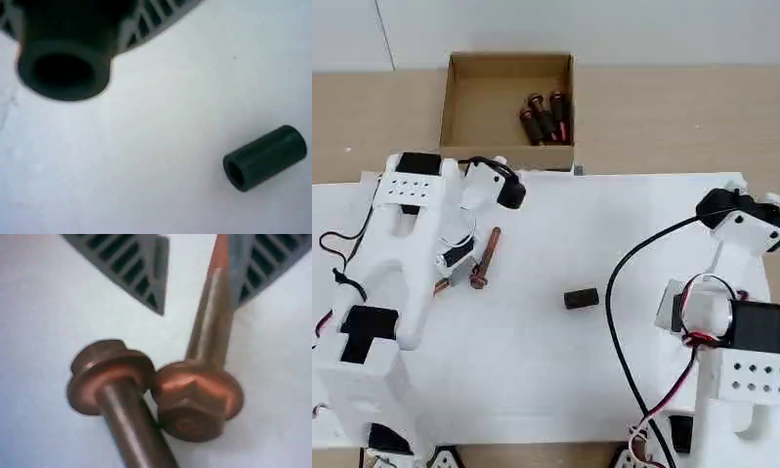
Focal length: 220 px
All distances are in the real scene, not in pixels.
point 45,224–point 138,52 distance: 24 cm
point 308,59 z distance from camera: 20 cm
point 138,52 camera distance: 22 cm
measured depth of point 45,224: 27 cm
